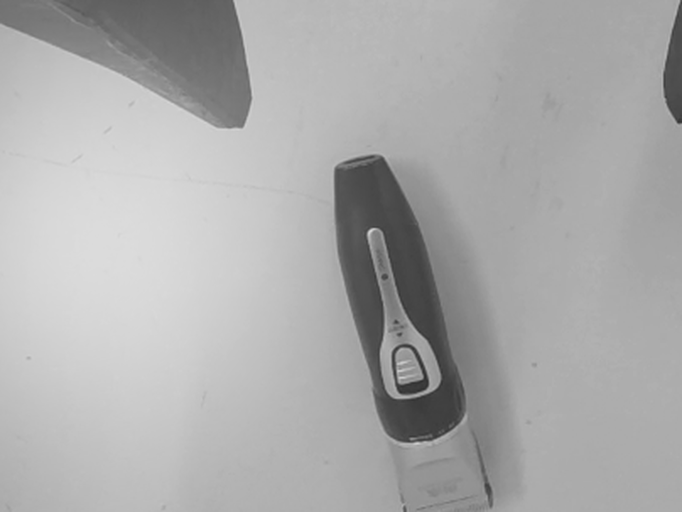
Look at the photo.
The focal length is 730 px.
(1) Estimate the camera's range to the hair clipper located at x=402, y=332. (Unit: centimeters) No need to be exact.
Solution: Approx. 31 cm.
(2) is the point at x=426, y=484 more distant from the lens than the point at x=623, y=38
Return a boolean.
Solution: True
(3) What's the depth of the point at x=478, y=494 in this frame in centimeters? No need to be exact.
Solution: Approx. 35 cm.
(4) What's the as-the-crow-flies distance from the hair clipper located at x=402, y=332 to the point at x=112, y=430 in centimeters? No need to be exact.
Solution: Approx. 16 cm.
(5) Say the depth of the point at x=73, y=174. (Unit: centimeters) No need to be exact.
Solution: Approx. 33 cm.
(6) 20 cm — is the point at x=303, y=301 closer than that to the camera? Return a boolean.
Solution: False
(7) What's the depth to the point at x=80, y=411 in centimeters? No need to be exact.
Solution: Approx. 38 cm.
